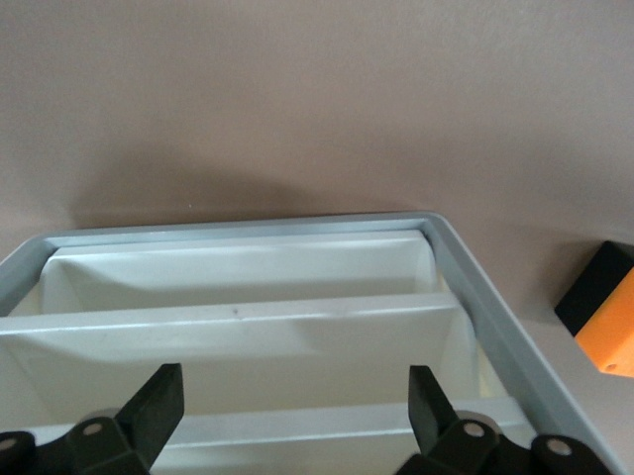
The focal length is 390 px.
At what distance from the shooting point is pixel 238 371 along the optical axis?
0.717 ft

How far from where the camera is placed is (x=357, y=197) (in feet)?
0.88

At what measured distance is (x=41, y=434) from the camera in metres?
0.15

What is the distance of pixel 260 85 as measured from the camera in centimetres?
22.6

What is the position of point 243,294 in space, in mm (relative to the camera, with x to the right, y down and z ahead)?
(-56, 39, 281)

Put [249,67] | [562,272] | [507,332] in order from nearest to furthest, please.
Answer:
[507,332], [249,67], [562,272]

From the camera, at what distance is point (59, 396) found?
0.725 feet

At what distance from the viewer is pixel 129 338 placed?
0.20 meters

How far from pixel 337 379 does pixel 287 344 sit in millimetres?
41

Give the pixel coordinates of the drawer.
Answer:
(258,296)

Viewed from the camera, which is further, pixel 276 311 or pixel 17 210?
pixel 17 210

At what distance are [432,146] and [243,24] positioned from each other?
0.14 meters

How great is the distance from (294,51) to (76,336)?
0.638ft

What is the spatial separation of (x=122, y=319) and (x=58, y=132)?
0.13 m

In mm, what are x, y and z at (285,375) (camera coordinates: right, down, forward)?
(-20, 77, 222)

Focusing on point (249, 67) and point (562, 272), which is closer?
point (249, 67)

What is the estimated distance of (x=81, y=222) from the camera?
0.890 feet

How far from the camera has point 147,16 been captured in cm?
20.6
